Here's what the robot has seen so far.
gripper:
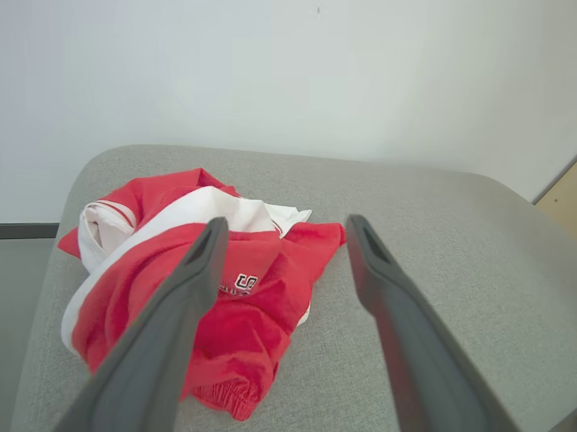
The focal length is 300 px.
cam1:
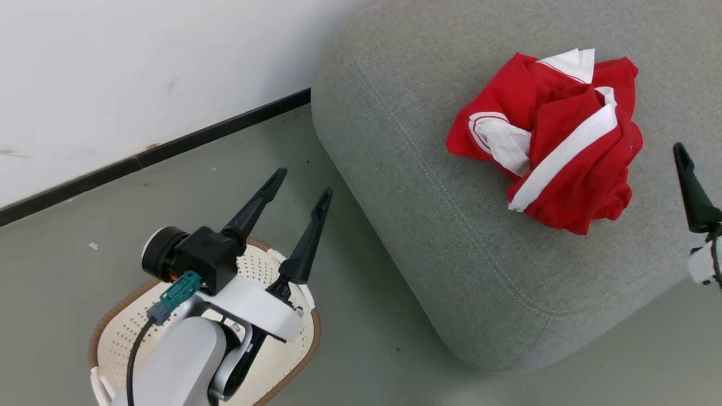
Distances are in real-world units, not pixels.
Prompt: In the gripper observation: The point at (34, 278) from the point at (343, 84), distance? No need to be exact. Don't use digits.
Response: six hundred ninety-six millimetres

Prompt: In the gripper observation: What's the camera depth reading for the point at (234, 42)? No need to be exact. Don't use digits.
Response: four hundred seventy-eight millimetres

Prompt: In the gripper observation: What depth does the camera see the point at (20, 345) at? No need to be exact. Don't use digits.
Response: four hundred fifty-one millimetres

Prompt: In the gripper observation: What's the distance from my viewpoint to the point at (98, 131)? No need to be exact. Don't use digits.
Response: five hundred twenty-four millimetres

